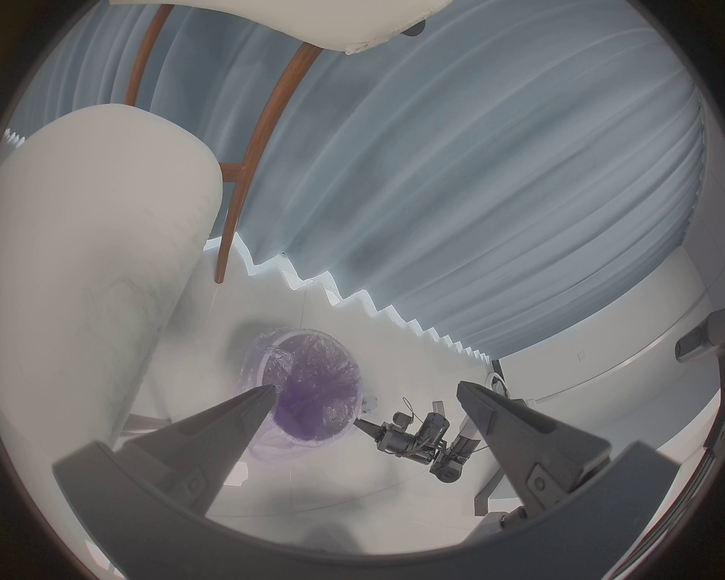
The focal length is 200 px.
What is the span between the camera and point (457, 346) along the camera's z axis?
1.445m

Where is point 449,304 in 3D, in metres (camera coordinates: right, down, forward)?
(0.476, 0.075, 1.008)

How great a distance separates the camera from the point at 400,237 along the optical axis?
0.670 m

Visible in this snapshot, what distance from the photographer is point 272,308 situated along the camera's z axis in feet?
2.122

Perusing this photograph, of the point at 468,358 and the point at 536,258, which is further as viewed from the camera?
the point at 468,358

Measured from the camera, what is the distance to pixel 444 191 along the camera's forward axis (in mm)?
531

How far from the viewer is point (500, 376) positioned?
167.7cm

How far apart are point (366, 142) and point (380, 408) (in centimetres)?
90.4

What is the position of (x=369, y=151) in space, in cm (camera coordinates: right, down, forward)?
(1.9, -36.8, 45.3)

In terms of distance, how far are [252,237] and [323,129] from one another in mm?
414

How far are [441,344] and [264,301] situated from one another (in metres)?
1.161

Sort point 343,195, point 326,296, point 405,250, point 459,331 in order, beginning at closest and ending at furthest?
point 343,195
point 405,250
point 326,296
point 459,331

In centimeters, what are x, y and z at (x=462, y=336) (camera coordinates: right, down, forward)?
(74.2, 33.6, 133.0)

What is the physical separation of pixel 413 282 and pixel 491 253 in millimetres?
356

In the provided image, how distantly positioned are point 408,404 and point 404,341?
33.8 cm

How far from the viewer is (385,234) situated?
2.268 feet

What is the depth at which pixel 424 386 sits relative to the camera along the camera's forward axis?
3.186 feet

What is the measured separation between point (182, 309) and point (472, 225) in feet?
3.152

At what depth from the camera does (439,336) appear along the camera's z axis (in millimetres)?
1326

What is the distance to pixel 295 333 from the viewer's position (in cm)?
39.2

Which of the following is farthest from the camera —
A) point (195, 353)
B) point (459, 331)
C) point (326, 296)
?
point (459, 331)

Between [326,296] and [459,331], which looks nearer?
[326,296]

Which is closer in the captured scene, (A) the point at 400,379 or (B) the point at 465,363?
(A) the point at 400,379
